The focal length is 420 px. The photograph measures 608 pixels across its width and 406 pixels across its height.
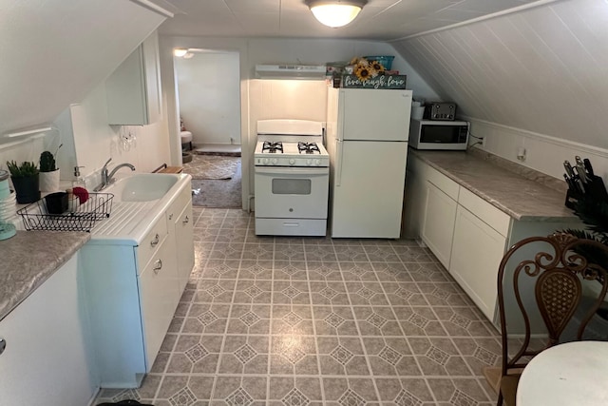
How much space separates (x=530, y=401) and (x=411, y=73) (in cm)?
405

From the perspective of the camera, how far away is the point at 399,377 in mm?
2305

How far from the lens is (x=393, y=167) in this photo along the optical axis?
3.97 m

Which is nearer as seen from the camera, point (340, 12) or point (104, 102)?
point (340, 12)

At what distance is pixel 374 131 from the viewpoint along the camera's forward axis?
12.7 ft

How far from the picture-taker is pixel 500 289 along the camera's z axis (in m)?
1.66

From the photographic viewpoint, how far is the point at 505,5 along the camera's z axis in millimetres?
2133

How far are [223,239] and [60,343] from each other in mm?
2390

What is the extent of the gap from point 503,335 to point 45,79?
226cm

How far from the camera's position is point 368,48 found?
4.55 meters

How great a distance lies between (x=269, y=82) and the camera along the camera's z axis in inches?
181

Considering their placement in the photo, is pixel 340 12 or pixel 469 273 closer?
pixel 340 12

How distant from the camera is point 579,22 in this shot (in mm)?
1924

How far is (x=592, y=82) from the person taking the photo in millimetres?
2191

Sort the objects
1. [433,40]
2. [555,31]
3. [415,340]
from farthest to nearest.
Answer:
[433,40] > [415,340] > [555,31]

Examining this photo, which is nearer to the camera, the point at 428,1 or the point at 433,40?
the point at 428,1

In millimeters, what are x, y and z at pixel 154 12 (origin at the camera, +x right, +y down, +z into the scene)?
(-839, -1065, 2338)

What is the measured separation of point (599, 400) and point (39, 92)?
243 centimetres

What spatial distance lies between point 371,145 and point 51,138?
2.57 meters

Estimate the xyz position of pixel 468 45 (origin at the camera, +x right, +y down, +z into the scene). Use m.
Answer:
(1.18, -1.13, 2.98)

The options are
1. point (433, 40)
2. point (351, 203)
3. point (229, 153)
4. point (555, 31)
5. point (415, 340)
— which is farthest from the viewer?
point (229, 153)

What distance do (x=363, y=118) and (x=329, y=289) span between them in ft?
5.23

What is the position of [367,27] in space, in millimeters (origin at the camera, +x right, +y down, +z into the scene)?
(515, -1433, 3398)
